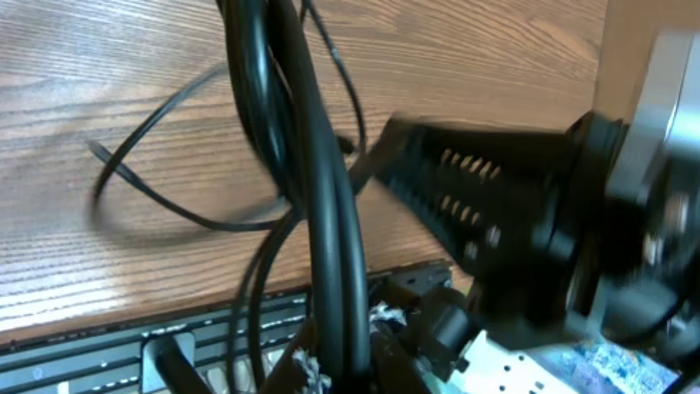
measured depth of point [667, 363]	19.4 cm.
how much farther point [660, 353] is than point [333, 334]	10.9 cm.
point [559, 223] range from camera	17.5 cm.
point [140, 316] distance to camera	42.6 cm.
viewer distance to point [119, 22]	36.5 cm.
camera-to-point [645, 289] distance	18.0 cm.
true distance point [645, 289] to point [333, 334]	15.4 cm.
